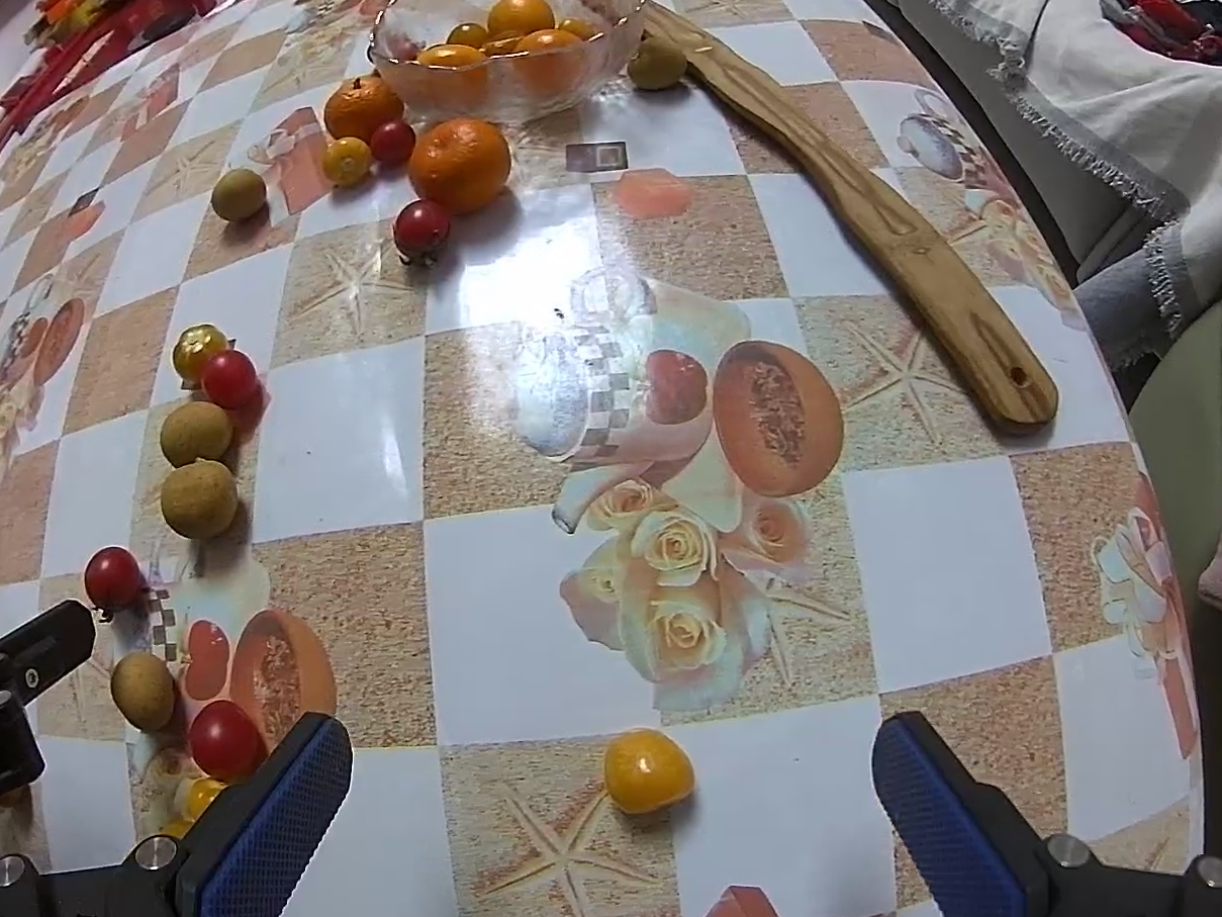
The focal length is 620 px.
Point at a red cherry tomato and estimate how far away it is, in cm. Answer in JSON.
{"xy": [222, 738], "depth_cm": 15.0}
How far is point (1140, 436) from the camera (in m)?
0.54
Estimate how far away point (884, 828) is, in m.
0.15
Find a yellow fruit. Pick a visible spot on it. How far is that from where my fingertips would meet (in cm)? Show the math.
Where the fingertips would meet: at (615, 714), depth ≈ 12.9 cm
Yellow fruit: at (644, 766), depth ≈ 14.6 cm
Forward = object depth - fingertip depth = 14.6 - 12.9 = 1.7 cm
Right of the fingertips ≈ 0.7 cm
Down from the fingertips ≈ 1.9 cm
Total distance = sqrt(forward^2 + right^2 + down^2) = sqrt(1.7^2 + 0.7^2 + 1.9^2) = 2.6 cm
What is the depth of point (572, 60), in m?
0.19
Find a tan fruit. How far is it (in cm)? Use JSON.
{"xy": [200, 492], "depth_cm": 16.4}
